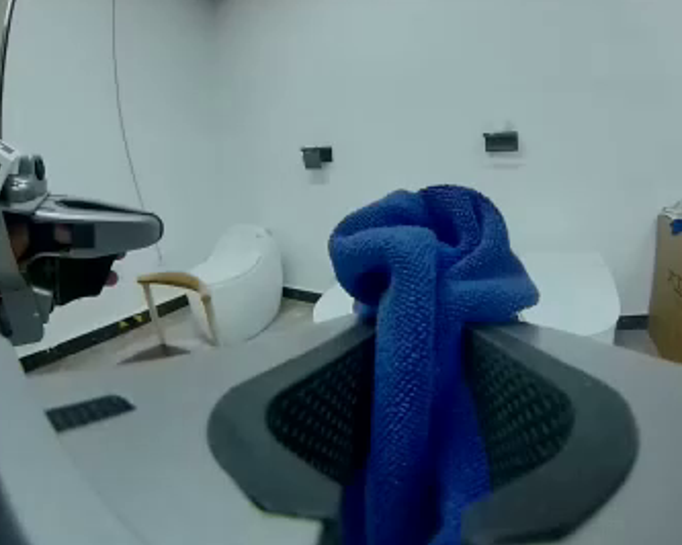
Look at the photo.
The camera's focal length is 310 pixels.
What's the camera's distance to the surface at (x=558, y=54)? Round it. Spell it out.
Ninety-seven centimetres
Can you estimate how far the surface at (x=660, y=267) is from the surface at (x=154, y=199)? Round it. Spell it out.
Three hundred ten centimetres
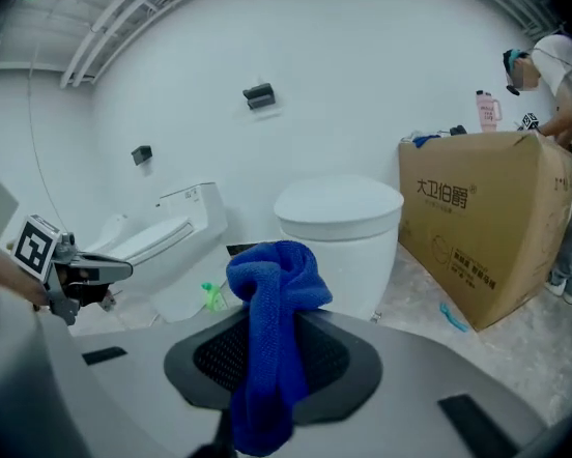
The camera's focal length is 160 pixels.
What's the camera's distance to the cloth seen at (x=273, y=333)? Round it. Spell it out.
Eight centimetres
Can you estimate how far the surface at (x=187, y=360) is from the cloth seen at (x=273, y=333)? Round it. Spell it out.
Five centimetres
